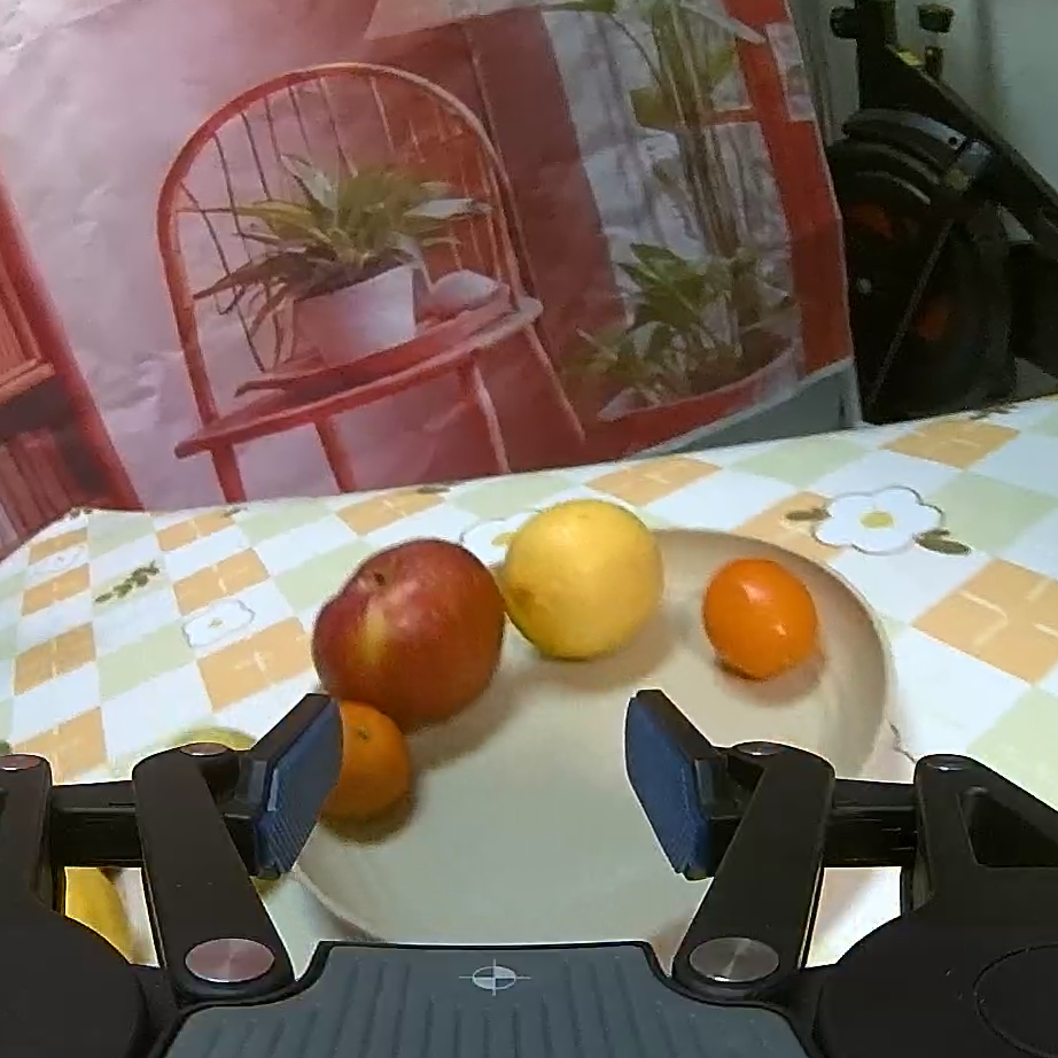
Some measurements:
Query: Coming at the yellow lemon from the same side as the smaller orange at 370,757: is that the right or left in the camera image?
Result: left
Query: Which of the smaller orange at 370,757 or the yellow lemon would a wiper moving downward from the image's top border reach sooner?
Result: the yellow lemon
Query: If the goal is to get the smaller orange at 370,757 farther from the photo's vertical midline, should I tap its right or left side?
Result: right
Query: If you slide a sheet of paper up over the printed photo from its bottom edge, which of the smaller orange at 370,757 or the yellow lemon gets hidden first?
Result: the smaller orange
